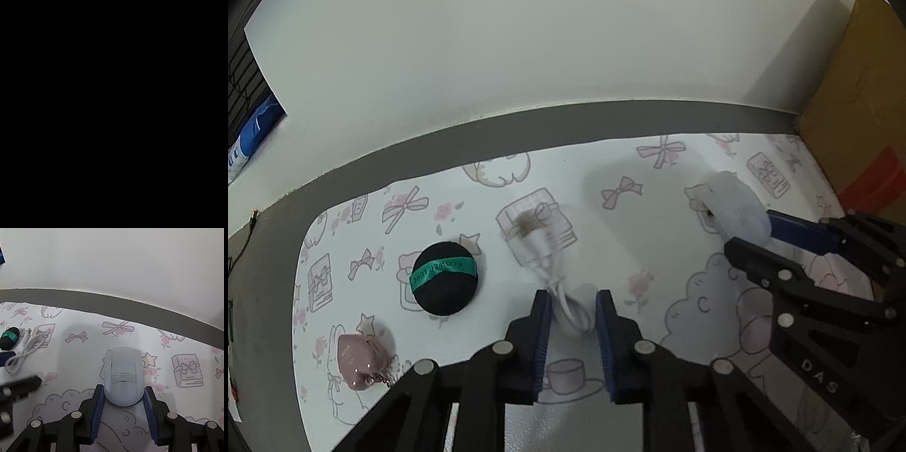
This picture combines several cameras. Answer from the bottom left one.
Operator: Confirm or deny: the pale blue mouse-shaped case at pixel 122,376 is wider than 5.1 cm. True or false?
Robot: False.
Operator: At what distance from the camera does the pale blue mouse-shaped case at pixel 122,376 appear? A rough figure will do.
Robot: I'd estimate 13 cm.
